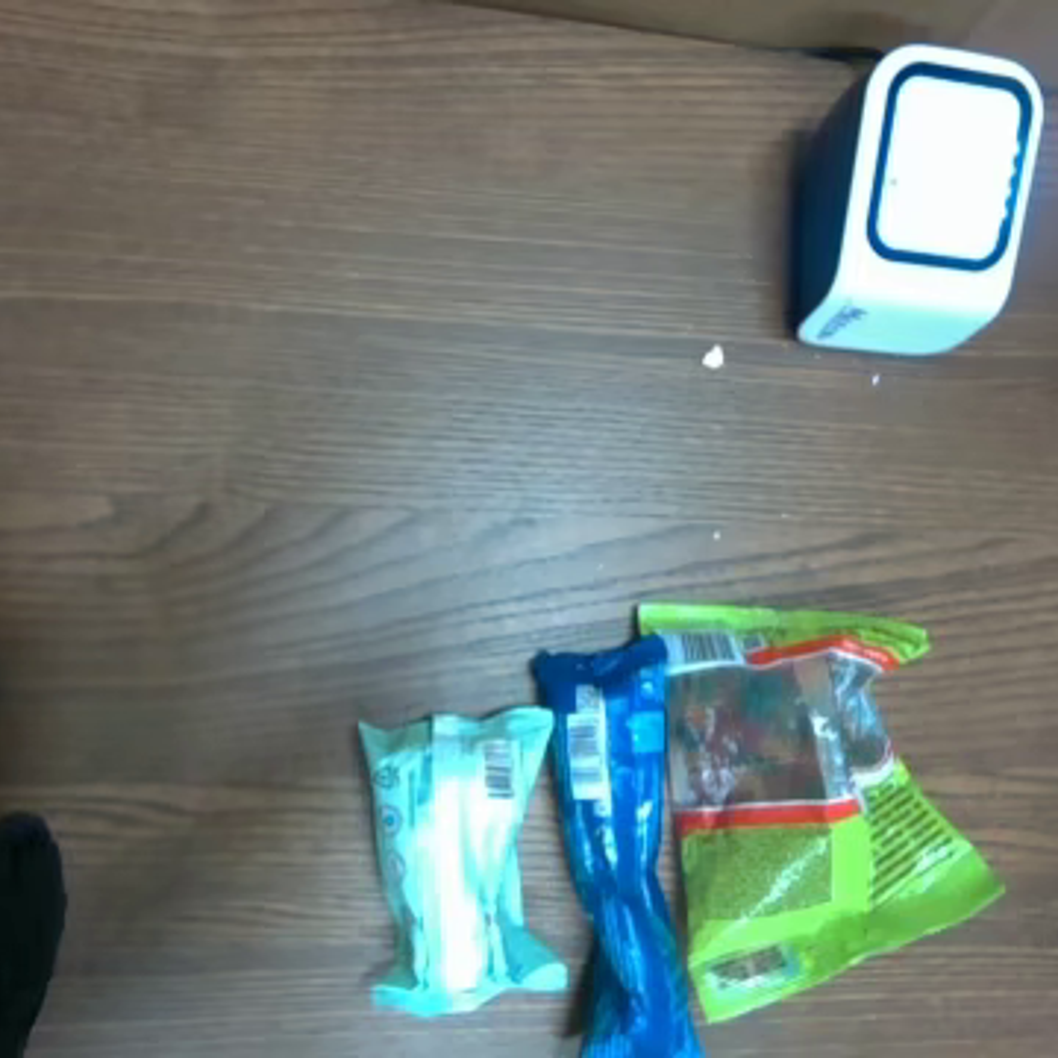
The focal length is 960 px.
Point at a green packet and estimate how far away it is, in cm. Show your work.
Pixel: (830, 868)
Edges: (750, 610), (855, 962)
Size in pixels = √((855 - 750)² + (962 - 610)²) = 367 px
True size ≈ 16.2 cm
Depth = focal length × true size / size in pixels = 960 × 16.2 / 367 = 42.4 cm
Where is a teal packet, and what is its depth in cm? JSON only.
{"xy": [451, 765], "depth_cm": 39.7}
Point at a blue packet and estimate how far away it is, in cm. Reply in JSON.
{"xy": [601, 689], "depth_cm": 42.3}
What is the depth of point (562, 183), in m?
0.47
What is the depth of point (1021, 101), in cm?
42.6
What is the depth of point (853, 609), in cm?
48.0
